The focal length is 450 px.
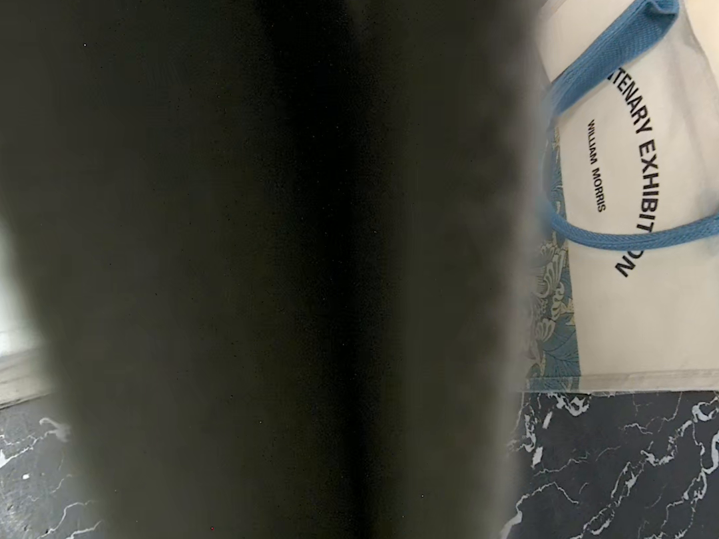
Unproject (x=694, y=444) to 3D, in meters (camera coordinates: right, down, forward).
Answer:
(0.384, 0.185, 0.504)

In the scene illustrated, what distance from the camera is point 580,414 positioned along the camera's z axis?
0.464 meters

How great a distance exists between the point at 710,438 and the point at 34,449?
0.659m

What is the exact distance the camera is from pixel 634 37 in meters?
0.323

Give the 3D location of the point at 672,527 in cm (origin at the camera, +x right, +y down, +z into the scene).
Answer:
(33.0, 25.1, 47.0)

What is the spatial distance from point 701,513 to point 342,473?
609mm

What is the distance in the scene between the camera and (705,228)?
0.267m

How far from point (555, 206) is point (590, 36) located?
143 mm

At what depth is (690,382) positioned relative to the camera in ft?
0.917

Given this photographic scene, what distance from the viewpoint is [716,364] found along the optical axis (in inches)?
10.45

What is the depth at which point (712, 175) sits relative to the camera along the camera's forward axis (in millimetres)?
274

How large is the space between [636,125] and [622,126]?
14mm

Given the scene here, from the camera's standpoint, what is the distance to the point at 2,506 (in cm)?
30.9

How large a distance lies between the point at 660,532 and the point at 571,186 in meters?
0.352

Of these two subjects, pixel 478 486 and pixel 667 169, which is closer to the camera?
pixel 478 486

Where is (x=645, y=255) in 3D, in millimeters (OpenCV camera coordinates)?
(207, -10, 311)

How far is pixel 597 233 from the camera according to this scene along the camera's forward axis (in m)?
0.333

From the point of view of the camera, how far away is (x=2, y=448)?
0.315 metres

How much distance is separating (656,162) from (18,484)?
485mm
